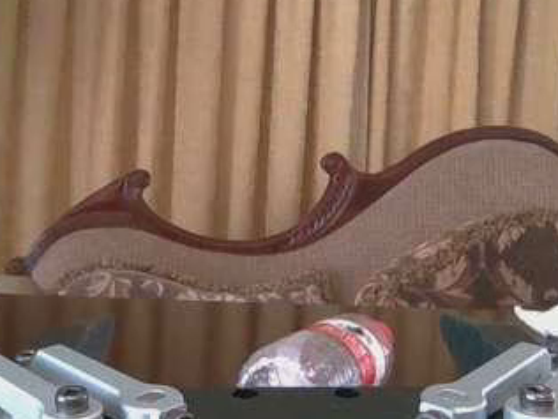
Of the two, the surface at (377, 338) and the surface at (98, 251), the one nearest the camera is the surface at (377, 338).
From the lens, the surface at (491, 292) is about 5.9 feet away.
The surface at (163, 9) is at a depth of 7.9 feet.
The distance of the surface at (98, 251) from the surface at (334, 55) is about 3.8 feet.
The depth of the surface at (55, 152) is 8.0 feet.
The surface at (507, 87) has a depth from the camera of 8.8 feet.
